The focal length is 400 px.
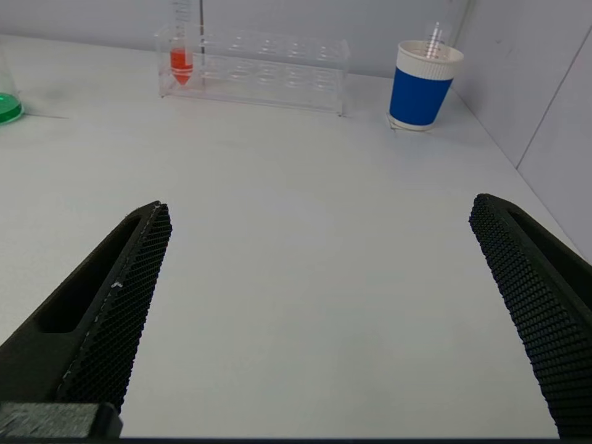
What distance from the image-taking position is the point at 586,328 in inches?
3.04

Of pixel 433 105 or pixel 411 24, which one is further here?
pixel 411 24

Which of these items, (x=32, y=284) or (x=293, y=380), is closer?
(x=293, y=380)

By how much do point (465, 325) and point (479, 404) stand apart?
0.190ft

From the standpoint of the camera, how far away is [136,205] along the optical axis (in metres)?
0.33

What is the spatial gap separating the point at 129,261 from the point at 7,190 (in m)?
0.31

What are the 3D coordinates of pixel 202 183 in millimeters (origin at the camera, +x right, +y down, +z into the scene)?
(-86, -35, 369)

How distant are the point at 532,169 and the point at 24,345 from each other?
18.85 inches

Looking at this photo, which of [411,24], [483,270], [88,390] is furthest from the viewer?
[411,24]

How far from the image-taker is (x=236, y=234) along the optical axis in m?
0.32

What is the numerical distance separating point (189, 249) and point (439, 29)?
54.7 cm

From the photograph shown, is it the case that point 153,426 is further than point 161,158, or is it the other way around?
point 161,158

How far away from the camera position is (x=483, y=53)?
566 mm

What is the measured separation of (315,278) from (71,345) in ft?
0.74

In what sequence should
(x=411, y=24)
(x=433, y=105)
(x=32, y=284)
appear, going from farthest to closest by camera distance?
(x=411, y=24) → (x=433, y=105) → (x=32, y=284)

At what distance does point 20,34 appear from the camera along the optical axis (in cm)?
64.8

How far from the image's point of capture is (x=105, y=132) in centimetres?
42.3

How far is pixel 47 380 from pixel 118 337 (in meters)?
0.02

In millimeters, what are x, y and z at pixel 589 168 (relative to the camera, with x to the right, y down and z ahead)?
(258, -47, 354)

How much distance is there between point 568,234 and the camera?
0.37 meters

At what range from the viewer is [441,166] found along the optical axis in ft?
1.46

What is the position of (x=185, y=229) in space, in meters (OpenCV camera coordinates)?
(-0.088, 0.006, 0.317)

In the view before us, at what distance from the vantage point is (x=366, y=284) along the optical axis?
291mm
